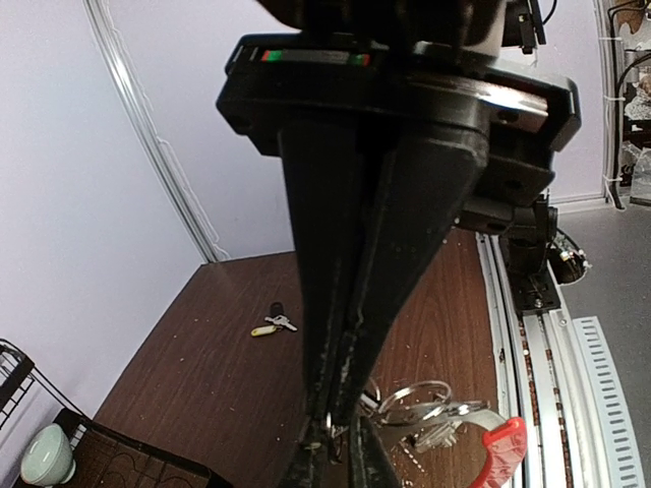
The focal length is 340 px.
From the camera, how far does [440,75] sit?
72 millimetres

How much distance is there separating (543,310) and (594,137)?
38.9 cm

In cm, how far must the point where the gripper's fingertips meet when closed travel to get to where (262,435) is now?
38.2

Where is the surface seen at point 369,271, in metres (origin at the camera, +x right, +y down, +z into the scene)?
(0.008, 0.004, 0.075)

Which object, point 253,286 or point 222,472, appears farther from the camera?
point 253,286

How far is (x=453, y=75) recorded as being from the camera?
0.07 m

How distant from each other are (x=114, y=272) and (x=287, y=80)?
0.74 meters

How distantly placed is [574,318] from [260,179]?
0.68 metres

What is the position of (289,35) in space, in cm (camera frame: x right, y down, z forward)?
(-1.3, -6.1, 8.2)

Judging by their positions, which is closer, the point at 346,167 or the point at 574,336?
the point at 346,167

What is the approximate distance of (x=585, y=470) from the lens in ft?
0.77

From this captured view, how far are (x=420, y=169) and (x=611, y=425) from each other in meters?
0.40

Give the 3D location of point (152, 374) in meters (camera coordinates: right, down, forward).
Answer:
(-0.359, 0.235, 0.575)

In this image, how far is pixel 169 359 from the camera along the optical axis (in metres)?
0.60

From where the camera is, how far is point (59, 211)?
52.4 centimetres

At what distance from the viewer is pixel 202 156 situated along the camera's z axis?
76.6 cm

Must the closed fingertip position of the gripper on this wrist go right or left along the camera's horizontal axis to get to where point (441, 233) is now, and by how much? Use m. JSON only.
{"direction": "right", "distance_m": 0.022}

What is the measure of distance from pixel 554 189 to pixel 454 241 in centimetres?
25.2

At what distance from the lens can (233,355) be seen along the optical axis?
560 millimetres

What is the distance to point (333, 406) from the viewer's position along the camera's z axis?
0.08 metres

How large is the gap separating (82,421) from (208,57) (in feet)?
2.51

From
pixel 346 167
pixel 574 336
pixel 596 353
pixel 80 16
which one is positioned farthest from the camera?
pixel 80 16

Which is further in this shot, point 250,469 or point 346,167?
point 250,469

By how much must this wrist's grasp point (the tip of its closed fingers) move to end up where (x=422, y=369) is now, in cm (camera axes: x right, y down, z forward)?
(11.4, 10.0, 33.1)

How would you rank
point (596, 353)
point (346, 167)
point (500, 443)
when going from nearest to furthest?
point (346, 167) < point (500, 443) < point (596, 353)

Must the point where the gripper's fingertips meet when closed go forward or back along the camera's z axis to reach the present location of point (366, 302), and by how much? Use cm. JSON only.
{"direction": "back", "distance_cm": 1.7}

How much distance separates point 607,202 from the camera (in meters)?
0.55
